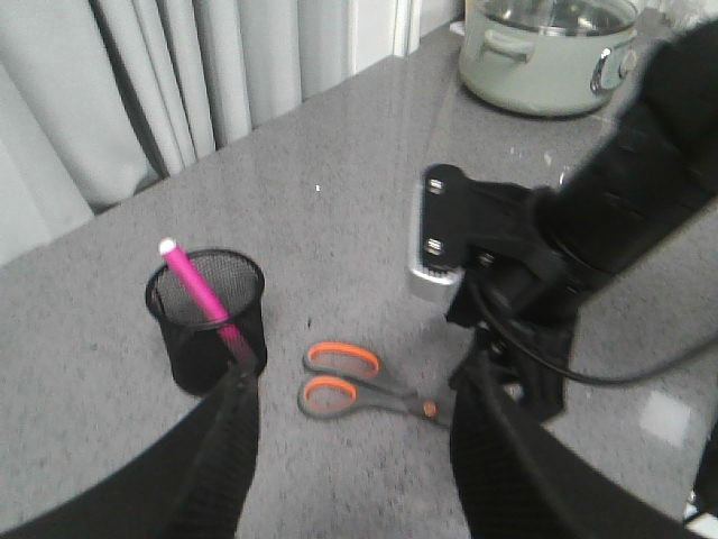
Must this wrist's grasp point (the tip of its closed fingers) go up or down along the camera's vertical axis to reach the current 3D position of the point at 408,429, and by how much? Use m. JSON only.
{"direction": "down", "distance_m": 0.114}

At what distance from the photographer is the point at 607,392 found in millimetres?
481

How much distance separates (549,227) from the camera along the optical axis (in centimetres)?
28.3

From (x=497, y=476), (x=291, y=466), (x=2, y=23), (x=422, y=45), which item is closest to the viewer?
(x=497, y=476)

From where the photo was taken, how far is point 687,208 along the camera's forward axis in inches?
9.63

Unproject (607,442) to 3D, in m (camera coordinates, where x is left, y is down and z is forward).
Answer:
(-0.198, 0.156, 0.447)

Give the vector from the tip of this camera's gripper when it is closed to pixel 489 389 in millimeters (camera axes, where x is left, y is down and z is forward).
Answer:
(-24, -7, -15)

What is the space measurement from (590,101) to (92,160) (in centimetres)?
67.6

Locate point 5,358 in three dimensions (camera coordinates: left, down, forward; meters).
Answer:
(0.309, 0.097, 0.487)

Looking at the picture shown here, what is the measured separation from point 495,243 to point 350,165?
48.3cm

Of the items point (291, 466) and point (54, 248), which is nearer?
point (291, 466)

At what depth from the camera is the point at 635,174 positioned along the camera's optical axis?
249 mm

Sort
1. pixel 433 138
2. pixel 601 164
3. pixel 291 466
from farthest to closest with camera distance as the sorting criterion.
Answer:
pixel 433 138 > pixel 291 466 > pixel 601 164

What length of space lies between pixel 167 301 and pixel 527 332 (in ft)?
0.910

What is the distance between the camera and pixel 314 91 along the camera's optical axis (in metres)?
0.884

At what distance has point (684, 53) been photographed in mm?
233

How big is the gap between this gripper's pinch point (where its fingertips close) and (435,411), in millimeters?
361

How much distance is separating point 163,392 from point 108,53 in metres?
0.371

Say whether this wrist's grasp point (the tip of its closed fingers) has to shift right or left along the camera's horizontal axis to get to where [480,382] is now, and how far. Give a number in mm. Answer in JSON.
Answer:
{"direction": "right", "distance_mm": 23}

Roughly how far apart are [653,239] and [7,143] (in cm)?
52.2

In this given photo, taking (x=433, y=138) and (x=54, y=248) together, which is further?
(x=433, y=138)

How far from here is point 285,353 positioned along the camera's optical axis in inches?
19.80

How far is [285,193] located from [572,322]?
1.463 ft

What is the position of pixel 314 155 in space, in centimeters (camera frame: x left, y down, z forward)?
(6.1, -12.4, 74.8)

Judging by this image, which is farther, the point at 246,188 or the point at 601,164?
the point at 246,188

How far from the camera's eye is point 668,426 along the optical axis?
0.459 meters

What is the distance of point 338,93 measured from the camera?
88.6 cm
